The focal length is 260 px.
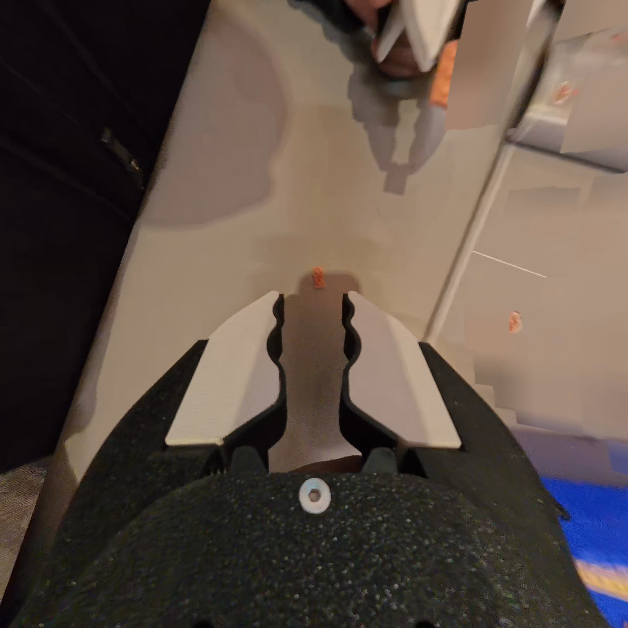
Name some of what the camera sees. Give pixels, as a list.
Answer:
- brick (443, 78)

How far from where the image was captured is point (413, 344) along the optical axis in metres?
0.093

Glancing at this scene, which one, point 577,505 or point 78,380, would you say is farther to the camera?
point 78,380

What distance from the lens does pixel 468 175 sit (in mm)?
209

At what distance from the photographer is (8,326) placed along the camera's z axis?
164 millimetres

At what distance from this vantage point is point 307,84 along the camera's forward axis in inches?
9.19

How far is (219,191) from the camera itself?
230 millimetres

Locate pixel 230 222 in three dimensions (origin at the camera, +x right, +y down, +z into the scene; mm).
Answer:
(-72, -79, 226)

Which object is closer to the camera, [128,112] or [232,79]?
[128,112]

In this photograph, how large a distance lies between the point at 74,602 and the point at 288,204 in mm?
228

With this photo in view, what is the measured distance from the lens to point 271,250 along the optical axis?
219 millimetres

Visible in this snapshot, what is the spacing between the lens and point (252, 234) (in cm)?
22.2

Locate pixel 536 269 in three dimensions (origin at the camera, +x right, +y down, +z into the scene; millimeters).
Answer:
(162, -33, 192)

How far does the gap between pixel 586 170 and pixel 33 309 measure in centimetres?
40.2

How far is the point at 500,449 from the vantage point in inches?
2.44

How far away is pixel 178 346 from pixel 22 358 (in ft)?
0.304

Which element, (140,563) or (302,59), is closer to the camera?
(140,563)

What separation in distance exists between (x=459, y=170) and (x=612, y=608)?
27.7 centimetres
